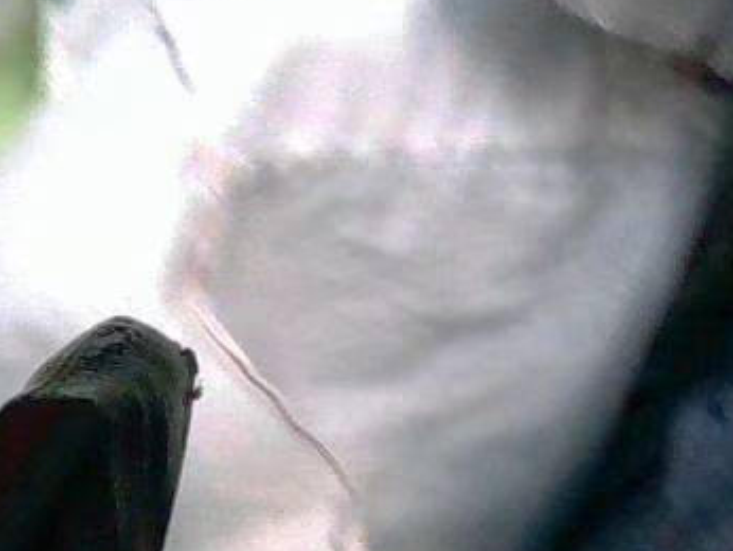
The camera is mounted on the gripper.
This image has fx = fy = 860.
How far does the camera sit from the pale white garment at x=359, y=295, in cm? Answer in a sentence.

The pale white garment at x=359, y=295 appears at a camera distance of 22.4cm.

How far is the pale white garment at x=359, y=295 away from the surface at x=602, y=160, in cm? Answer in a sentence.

The distance of the pale white garment at x=359, y=295 from the surface at x=602, y=160 is about 7.8cm.

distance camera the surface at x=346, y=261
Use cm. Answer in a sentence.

The camera sees the surface at x=346, y=261 at a depth of 21.4cm.

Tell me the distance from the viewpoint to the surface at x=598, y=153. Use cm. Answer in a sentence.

The surface at x=598, y=153 is at a depth of 23.6cm.

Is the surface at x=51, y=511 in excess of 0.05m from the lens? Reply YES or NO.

YES

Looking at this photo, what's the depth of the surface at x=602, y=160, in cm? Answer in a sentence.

The surface at x=602, y=160 sits 23.8cm from the camera.

